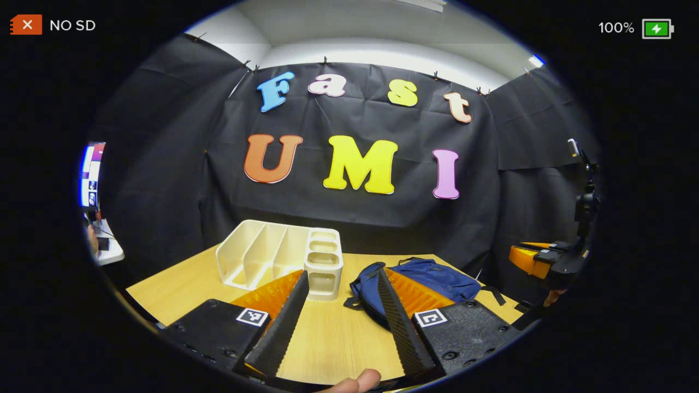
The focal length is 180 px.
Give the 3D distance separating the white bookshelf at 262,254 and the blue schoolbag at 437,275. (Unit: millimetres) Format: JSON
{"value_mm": 564}
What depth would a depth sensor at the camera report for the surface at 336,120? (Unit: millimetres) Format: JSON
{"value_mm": 801}
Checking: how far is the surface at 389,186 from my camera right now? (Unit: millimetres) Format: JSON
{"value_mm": 808}
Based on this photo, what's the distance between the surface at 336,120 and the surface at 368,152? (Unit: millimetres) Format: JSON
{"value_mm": 252}
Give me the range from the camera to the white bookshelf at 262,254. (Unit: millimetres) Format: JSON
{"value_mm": 499}
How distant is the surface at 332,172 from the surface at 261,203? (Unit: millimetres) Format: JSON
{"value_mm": 403}
